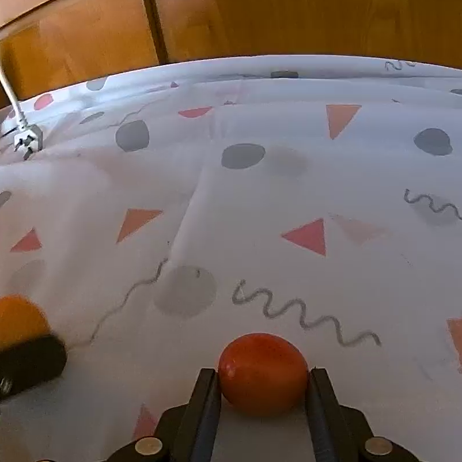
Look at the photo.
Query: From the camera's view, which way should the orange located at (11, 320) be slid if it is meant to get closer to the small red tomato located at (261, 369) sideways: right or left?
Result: Right
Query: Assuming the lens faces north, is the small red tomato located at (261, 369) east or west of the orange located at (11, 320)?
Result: East
